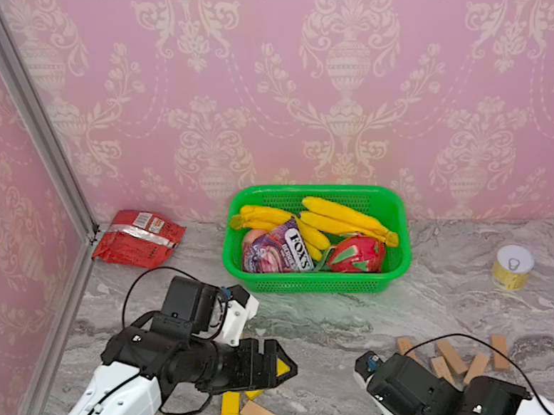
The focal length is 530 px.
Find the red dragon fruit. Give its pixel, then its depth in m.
(363, 255), 1.059 m
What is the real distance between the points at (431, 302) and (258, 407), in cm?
42.1
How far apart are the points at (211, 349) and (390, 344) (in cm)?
45.2
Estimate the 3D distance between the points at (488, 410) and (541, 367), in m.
0.522
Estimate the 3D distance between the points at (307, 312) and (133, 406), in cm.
59.2
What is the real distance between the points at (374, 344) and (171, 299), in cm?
50.6
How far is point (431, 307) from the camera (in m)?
1.089
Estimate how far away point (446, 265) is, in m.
1.162
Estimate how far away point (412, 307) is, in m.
1.089
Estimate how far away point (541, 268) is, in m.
1.154
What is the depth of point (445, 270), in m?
1.152
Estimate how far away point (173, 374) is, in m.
0.566
